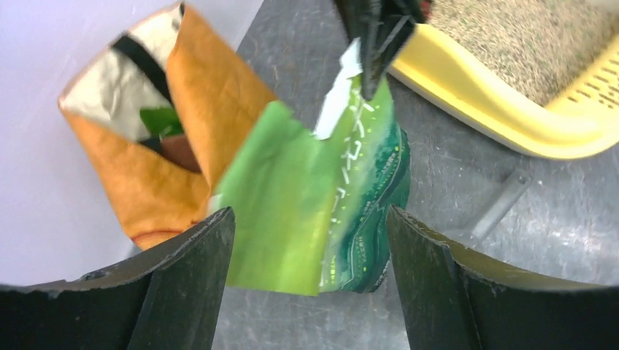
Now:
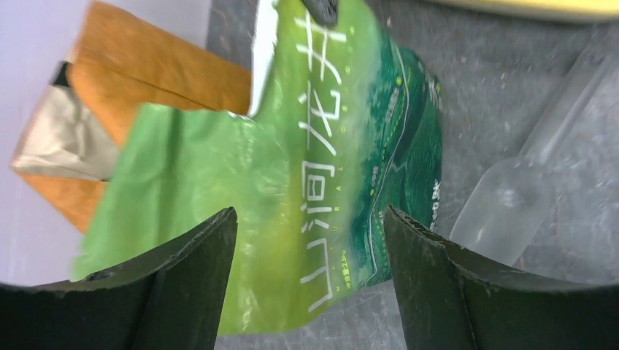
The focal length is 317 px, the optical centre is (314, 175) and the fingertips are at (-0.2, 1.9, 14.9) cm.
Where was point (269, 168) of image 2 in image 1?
[321, 177]
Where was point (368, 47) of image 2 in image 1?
[384, 121]
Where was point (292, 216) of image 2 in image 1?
[325, 215]
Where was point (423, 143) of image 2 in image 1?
[397, 197]
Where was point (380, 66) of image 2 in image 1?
[388, 135]
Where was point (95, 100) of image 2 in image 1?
[181, 82]
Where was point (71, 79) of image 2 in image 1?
[167, 59]
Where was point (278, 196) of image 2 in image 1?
[322, 198]
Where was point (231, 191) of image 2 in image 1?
[295, 183]
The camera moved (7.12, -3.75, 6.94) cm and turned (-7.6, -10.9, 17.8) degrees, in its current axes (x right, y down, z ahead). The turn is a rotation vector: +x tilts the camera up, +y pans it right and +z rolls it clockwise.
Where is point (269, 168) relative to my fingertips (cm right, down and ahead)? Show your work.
In image 1: (321, 177)
Lens distortion: small
With the camera's turn undone = (321, 177) rotated by (7.6, 10.9, -17.8) degrees = (375, 123)
Shift in x = 375 − 269 = 106 px
Pixels from centre = 375 − 314 = 61 px
Depth = (focal length × move right − pixels from centre × move ahead) ÷ shift = (317 × 7.12 − 61 × 6.94) ÷ 106 = (2257.04 − 423.34) ÷ 106 = 1833.7 ÷ 106 = 17.3 cm
Right of the camera = (x − centre x) × depth ÷ focal length = (269 − 314) × 17.3 ÷ 317 = -2.5 cm
Down from the camera = (y − centre y) × depth ÷ focal length = (168 − 175) × 17.3 ÷ 317 = -0.4 cm
From the fingertips = (right, down, depth) − fingertips = (-2.5, -0.4, 17.3) − (-0.2, 1.9, 14.9) = (-2.3, -2.3, 2.4) cm
Would the fingertips close on that exact spot? no
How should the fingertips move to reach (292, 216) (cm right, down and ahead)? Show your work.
In image 1: (325, 215)
Lens distortion: small
With the camera's turn undone = (325, 215) rotated by (7.6, 10.9, -17.8) degrees = (391, 159)
Shift in x = 391 − 292 = 99 px
Pixels from centre = 391 − 314 = 77 px
Depth = (focal length × move right − pixels from centre × move ahead) ÷ shift = (317 × 7.12 − 77 × 6.94) ÷ 99 = (2257.04 − 534.38) ÷ 99 = 1722.66 ÷ 99 = 17.4 cm
Right of the camera = (x − centre x) × depth ÷ focal length = (292 − 314) × 17.4 ÷ 317 = -1.2 cm
Down from the camera = (y − centre y) × depth ÷ focal length = (216 − 175) × 17.4 ÷ 317 = 2.3 cm
From the fingertips = (right, down, depth) − fingertips = (-1.2, 2.3, 17.4) − (-0.2, 1.9, 14.9) = (-1.0, 0.4, 2.5) cm
Would the fingertips close on that exact spot? no
